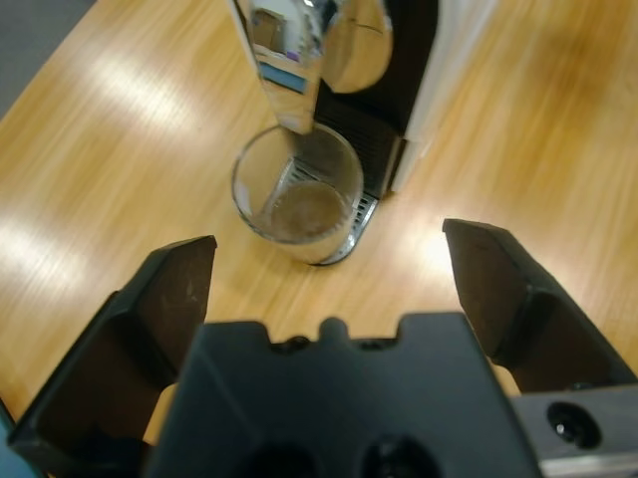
Nearer to camera: the chrome spout @ (304, 60), or the point at (536, 182)?
Answer: chrome spout @ (304, 60)
In terms of distance to the camera, which is greater: the point at (125, 229) or the point at (614, 386)?
Answer: point at (125, 229)
Measure how far the chrome spout @ (304, 60) and the point at (125, 229) are from each other. In inches, please. Just the number.
Answer: 9.9
How far away does the point at (94, 83) sit from the point where this was shot, in inches? Just the number.
Answer: 12.0
Guess how far the point at (91, 248) is from the lens. In inches, please. Just the number.
Answer: 10.7
What distance separates the point at (71, 294) from the camera, in inches? Just the number.
Answer: 10.4
Taking depth into account, what's the distance between the point at (94, 83) and the point at (91, 248), in inches? Just the number.
Answer: 7.1
